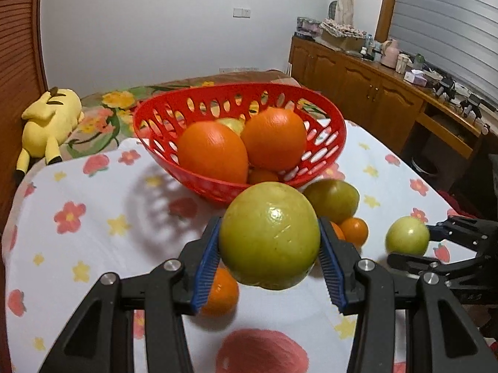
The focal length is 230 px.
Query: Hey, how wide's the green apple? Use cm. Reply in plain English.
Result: Around 4.6 cm across.
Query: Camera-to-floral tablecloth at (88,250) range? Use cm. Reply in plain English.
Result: It's about 17.2 cm away.
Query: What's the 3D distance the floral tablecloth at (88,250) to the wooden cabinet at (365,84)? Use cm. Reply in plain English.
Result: I'd say 171.7 cm.
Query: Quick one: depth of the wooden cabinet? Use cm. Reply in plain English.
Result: Roughly 148.4 cm.
